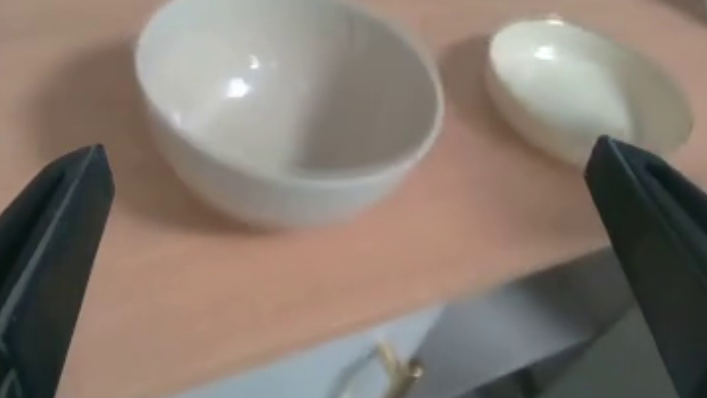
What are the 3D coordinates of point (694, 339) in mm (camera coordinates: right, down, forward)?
(50, 21, 99)

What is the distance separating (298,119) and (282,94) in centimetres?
1.8

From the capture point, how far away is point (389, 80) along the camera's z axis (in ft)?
1.155

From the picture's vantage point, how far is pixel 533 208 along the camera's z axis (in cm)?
39.5

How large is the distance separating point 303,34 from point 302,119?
1.90 inches

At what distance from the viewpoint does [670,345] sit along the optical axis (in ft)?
0.343

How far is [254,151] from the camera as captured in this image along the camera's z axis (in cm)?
35.2

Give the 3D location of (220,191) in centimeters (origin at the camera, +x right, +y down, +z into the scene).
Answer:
(-5.9, -0.4, 28.4)

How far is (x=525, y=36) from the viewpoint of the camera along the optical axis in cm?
48.5

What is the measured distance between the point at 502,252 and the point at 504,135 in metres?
0.098

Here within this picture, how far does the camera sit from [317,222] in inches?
11.91

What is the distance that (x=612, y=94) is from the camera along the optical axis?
0.489 m

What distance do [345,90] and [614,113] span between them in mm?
219

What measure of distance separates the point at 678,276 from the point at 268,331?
0.692ft

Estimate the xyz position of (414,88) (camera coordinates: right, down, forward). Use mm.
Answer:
(31, -58, 339)

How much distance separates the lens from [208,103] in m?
0.350

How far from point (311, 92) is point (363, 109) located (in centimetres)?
3.5

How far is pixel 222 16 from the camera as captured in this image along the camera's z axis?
1.140 ft
